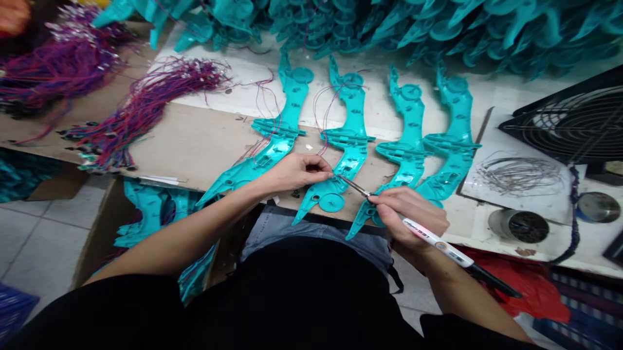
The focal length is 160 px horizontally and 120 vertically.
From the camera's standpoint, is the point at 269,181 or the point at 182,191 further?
the point at 182,191

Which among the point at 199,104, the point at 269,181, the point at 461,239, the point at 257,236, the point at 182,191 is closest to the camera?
the point at 269,181

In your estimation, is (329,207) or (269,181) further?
(329,207)

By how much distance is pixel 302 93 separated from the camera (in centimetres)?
31.2

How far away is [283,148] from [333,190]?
0.452ft

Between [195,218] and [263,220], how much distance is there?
20.9 cm

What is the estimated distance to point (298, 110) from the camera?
0.30m

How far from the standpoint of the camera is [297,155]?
0.23 m

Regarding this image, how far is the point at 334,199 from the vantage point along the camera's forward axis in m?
0.28

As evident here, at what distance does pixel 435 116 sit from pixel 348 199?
283mm

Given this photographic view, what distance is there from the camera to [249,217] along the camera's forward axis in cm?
50.1

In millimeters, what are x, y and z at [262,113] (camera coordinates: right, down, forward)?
(-100, -154, 298)

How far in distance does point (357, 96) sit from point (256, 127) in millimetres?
212

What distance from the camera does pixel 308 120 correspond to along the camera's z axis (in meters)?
0.31

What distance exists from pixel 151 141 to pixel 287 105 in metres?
0.28

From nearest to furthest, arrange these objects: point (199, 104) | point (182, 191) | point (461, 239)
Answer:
point (461, 239), point (199, 104), point (182, 191)

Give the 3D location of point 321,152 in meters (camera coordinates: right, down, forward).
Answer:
(0.010, -0.052, 0.266)

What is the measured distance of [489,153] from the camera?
282mm

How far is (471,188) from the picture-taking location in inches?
10.73

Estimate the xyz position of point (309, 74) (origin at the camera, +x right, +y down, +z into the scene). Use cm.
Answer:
(-1.2, -27.9, 32.9)

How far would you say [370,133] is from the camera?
0.996ft

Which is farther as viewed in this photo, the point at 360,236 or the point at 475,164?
the point at 360,236

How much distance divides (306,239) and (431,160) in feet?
3.18
